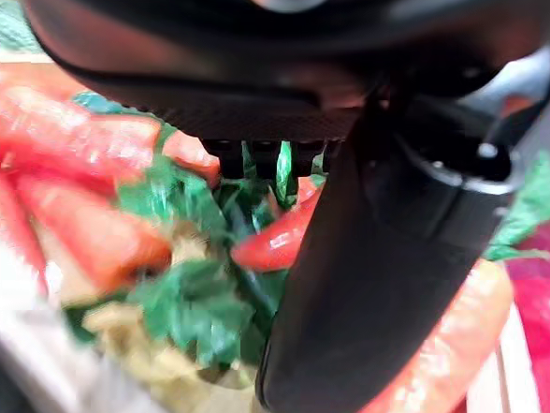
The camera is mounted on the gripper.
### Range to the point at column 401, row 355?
Roughly 63 mm

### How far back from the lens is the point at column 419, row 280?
Roughly 51 mm

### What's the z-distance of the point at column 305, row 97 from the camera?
Roughly 56 mm

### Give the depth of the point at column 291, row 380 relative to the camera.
Roughly 79 mm

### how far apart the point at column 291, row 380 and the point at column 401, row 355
Roughly 33 mm

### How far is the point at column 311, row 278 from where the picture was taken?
Roughly 64 mm

